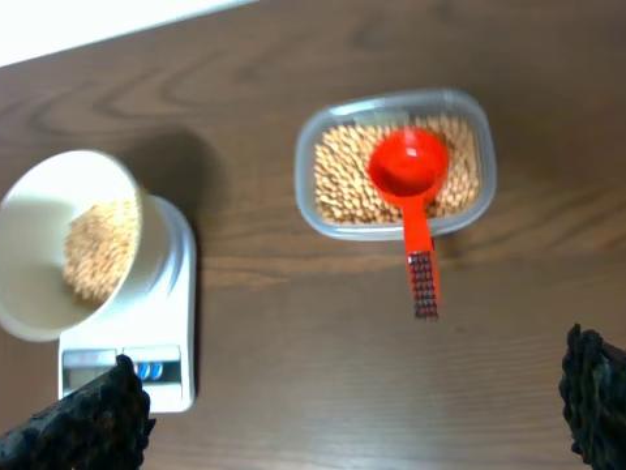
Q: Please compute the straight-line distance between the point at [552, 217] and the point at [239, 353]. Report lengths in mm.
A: 315
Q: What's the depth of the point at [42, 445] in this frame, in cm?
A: 7.2
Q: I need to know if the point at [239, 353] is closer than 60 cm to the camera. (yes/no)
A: Yes.
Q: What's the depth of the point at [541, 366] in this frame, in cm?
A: 33.4
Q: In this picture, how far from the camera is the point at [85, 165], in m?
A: 0.407
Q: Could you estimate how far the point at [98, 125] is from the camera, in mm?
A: 543
